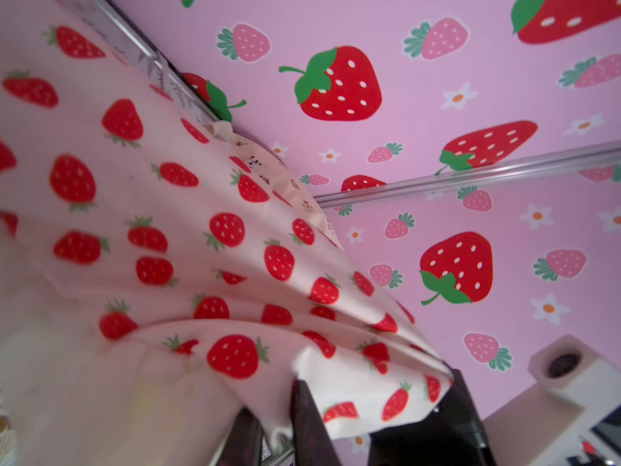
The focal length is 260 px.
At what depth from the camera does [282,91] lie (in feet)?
1.773

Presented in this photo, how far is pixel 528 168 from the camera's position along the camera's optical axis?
0.716 metres

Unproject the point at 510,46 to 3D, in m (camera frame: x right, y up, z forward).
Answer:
(0.313, 0.276, 0.455)

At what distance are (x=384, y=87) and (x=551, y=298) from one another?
57.2 cm

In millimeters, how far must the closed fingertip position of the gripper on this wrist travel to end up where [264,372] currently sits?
12

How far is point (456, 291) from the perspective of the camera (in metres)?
0.712

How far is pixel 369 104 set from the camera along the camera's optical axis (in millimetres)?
563

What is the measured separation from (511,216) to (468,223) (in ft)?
0.296

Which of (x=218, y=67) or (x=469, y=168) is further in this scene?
(x=469, y=168)

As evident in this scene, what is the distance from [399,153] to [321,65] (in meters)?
0.317

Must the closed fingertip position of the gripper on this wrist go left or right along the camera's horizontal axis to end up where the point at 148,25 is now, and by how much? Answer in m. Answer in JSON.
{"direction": "left", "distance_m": 0.262}

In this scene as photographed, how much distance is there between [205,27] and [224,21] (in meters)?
0.036

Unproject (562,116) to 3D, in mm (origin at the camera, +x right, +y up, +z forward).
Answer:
(500, 218, 585)

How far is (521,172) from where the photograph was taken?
0.723 metres

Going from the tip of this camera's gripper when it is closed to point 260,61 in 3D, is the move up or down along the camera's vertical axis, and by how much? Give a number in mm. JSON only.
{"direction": "up", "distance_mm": 349}

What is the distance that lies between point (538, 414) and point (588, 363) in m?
0.039

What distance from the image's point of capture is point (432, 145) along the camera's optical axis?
26.49 inches

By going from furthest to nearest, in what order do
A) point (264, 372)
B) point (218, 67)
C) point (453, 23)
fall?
point (218, 67) → point (453, 23) → point (264, 372)

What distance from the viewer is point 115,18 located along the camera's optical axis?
369 millimetres

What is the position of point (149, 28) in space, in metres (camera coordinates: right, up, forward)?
(-0.274, 0.322, 0.420)

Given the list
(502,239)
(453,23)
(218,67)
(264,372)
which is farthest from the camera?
(502,239)

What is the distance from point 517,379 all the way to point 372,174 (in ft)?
1.867

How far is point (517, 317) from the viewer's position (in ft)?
2.136

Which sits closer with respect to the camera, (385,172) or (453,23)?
(453,23)

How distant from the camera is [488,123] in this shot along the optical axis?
0.604m

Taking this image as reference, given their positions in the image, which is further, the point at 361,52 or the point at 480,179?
the point at 480,179

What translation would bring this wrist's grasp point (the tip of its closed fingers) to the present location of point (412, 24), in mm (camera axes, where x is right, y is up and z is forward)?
(162, 349, 329)
